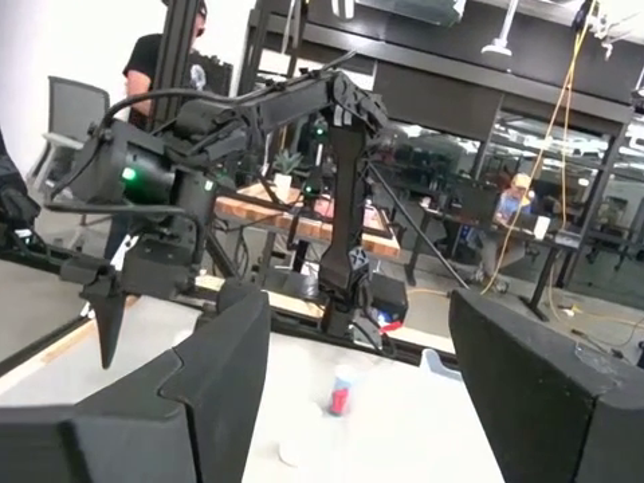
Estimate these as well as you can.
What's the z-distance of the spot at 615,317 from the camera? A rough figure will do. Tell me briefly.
From the lens, the spot at 615,317 is about 14 feet away.
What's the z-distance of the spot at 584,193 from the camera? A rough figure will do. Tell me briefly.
From the lens, the spot at 584,193 is about 13 feet away.
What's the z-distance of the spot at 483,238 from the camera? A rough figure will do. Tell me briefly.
From the lens, the spot at 483,238 is about 13 feet away.
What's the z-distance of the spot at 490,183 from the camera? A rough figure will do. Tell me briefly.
From the lens, the spot at 490,183 is about 13 feet away.
